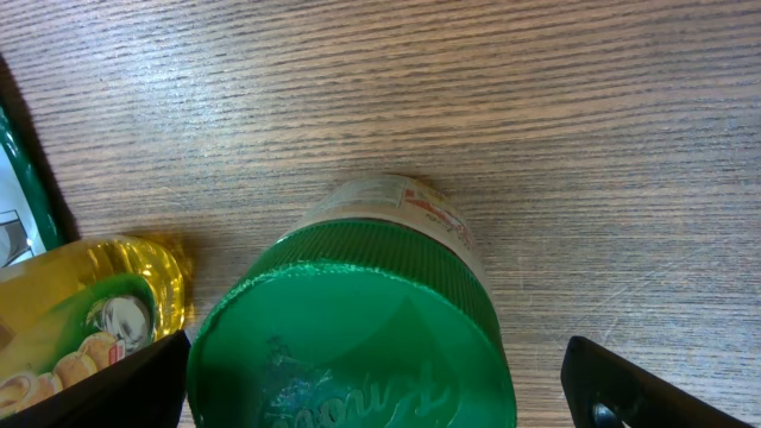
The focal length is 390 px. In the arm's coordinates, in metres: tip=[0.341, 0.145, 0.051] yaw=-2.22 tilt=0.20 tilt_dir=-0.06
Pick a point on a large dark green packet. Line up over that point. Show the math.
Large dark green packet: pixel (30, 232)
Going straight down, the gripper lands at: (375, 354)
Gap right in the picture ≈ -0.155 m
Gap up in the picture ≈ 0.008 m
Picture right, in the arm's axes = (cos(yaw), sin(yaw)) = (cos(-2.22), sin(-2.22)) = (-0.605, -0.797)
Picture up, in the arm's axes = (-sin(yaw), cos(yaw)) = (0.797, -0.605)
Move = gap right × picture right + gap up × picture up = -0.155 × (-0.605, -0.797) + 0.008 × (0.797, -0.605) = (0.100, 0.119) m
Goal = tip + move = (0.341, 0.145) + (0.100, 0.119) = (0.441, 0.264) m
Distance to move = √(0.100² + 0.119²) = 0.155 m
Lined up before moving (within 0.02 m)? 0.155 ≥ 0.02, so no
